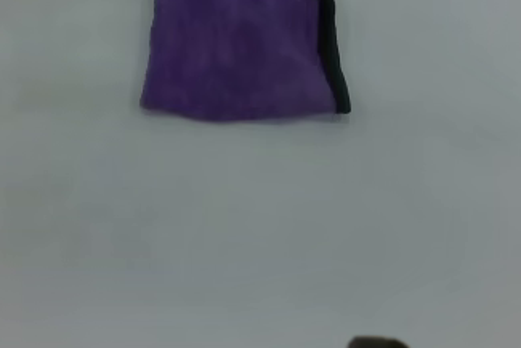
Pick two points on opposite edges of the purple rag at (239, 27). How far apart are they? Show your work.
True span ≈ 10.6 cm
Endpoints: (153, 27), (334, 29)
Span in pixels = √((334 - 153)² + (29 - 27)²) = 181 px
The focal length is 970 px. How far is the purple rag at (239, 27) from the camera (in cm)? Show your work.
Distance = focal length × true span / span in pixels = 970 × 10.6 / 181 = 56.8 cm
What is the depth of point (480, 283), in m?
0.497
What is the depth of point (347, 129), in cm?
54.2
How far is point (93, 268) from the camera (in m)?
0.500
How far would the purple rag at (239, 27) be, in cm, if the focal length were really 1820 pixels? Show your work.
Distance = focal length × true span / span in pixels = 1820 × 10.6 / 181 = 106.6 cm
